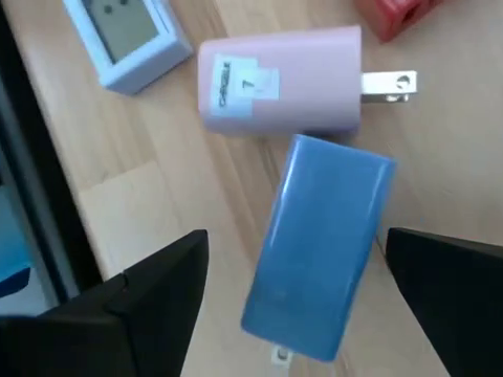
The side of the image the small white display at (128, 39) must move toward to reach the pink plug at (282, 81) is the right.
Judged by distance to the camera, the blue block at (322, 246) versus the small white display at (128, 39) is closer.
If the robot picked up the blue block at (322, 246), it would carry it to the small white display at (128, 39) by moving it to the left in the frame.
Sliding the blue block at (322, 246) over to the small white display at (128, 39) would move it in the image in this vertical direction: up.
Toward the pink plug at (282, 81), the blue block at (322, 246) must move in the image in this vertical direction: up.
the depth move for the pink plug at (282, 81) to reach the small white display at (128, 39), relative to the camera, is farther
